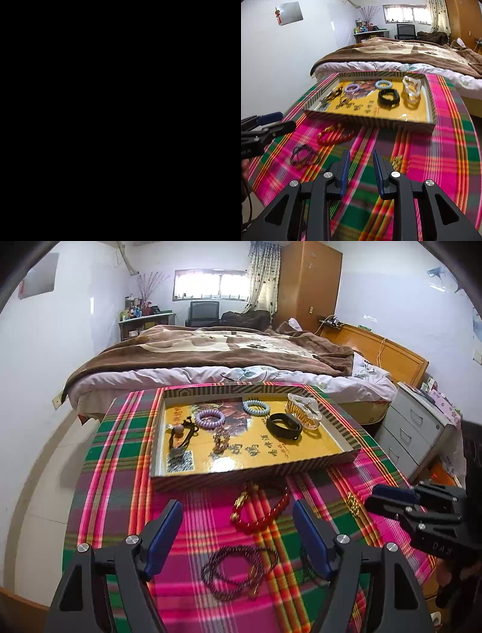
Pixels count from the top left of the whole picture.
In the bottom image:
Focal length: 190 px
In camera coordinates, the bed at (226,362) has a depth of 78.1 centimetres.
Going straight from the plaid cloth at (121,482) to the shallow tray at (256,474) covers 18.6 centimetres.
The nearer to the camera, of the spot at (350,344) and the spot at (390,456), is the spot at (390,456).
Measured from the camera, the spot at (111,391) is 60.0 centimetres away.
